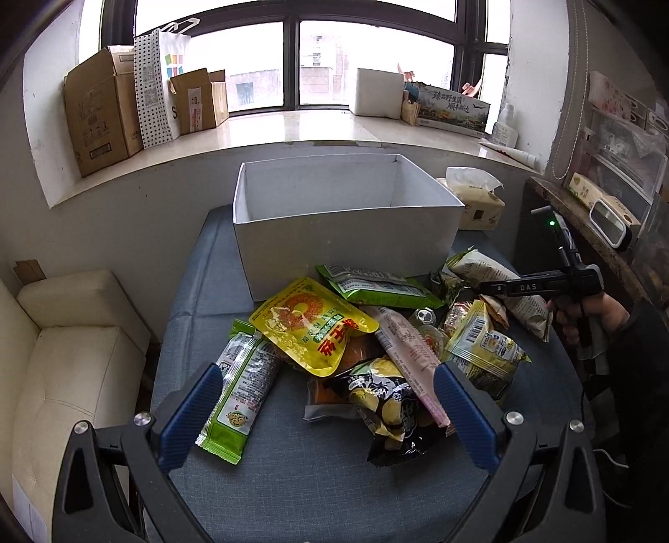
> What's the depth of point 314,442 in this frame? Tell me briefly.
It's roughly 21.0cm from the lens.
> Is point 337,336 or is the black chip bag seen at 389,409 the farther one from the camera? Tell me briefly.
Point 337,336 sits farther back.
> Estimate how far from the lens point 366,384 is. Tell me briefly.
20.4cm, roughly.
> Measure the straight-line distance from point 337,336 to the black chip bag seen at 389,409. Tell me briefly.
About 7.9cm, straight-line.
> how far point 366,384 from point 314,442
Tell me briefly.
I'd say 7.8cm.
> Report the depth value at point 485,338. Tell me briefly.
Close to 21.1cm.
